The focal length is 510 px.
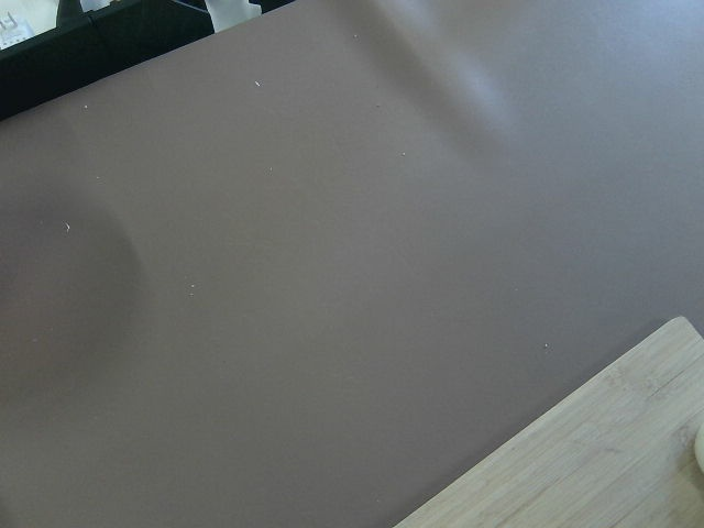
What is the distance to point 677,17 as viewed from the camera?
554mm

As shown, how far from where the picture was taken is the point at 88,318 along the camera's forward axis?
0.416 m

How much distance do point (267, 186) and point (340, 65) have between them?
151mm

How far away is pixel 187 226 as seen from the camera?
0.446 m

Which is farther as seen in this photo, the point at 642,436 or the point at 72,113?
the point at 72,113

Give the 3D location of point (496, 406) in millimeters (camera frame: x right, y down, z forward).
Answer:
(115, 112, 409)

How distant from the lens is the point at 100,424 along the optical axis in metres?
0.390

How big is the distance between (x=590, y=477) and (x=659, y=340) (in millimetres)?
128

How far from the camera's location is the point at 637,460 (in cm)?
38.7

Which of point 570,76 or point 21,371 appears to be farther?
point 570,76

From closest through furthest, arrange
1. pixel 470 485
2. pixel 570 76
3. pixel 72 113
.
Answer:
pixel 470 485
pixel 72 113
pixel 570 76

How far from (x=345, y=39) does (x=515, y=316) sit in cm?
32.2

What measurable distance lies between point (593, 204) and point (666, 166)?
89 millimetres

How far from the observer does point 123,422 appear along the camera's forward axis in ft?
1.282

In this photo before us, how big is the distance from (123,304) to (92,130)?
0.173 meters

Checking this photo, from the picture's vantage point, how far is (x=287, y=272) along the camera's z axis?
0.437 metres

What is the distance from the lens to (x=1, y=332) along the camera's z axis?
408 millimetres

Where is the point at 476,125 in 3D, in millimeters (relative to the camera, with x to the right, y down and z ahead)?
(120, -137, 495)

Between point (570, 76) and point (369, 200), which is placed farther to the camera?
point (570, 76)

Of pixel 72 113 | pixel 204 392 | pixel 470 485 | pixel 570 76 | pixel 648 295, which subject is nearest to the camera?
pixel 470 485

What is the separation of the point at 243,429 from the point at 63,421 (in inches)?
5.39

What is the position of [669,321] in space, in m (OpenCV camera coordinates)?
(0.266, 0.046, 0.429)

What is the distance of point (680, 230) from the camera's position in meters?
0.470
